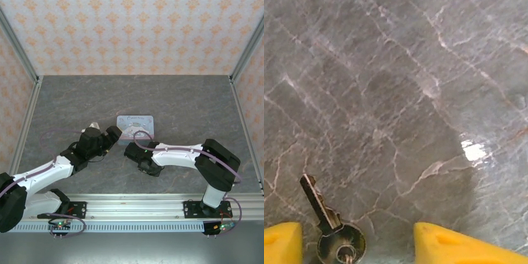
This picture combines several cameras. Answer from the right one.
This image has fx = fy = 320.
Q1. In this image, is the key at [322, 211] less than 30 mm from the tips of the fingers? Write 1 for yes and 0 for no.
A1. 1

